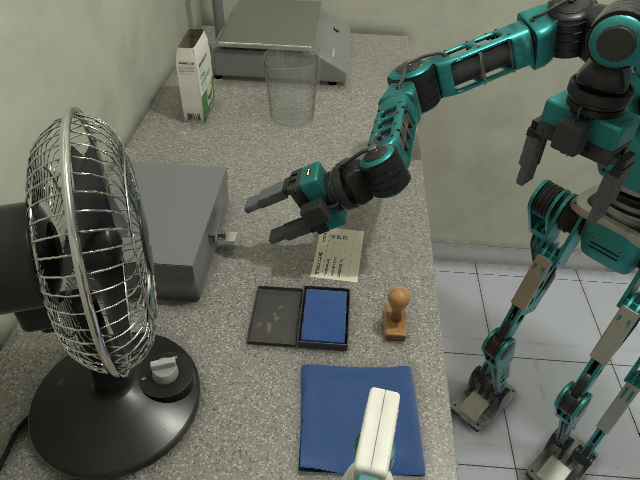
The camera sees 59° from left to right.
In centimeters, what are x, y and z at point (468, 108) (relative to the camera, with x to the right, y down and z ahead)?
(48.4, -42.9, 182.9)

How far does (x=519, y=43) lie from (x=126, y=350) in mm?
838

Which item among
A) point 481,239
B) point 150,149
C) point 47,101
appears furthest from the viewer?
point 481,239

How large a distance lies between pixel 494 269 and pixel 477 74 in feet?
4.429

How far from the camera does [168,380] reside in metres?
0.700

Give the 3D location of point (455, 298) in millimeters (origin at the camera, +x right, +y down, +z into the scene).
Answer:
(511, 221, 2114)

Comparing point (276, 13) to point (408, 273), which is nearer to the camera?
point (408, 273)

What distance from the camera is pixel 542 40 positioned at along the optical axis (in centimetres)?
98.5

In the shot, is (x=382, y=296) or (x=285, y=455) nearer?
(x=285, y=455)

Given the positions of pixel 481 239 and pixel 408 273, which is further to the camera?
pixel 481 239

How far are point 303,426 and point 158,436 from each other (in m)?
0.174

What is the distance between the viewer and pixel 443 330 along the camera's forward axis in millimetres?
1997

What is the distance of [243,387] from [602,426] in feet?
3.803

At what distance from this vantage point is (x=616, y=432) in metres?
1.713

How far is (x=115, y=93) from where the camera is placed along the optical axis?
1.112 m

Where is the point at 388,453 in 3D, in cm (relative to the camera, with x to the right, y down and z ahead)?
(4.8, 15.1, 39.6)

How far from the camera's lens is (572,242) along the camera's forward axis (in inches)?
48.75

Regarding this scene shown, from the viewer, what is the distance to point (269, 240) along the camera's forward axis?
2.958ft

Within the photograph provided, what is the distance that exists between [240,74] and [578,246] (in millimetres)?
1500

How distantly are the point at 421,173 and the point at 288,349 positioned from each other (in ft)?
1.668

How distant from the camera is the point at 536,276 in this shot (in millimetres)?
1278

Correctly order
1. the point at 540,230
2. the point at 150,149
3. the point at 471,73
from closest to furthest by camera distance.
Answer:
the point at 471,73
the point at 150,149
the point at 540,230

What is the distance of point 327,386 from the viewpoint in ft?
2.442
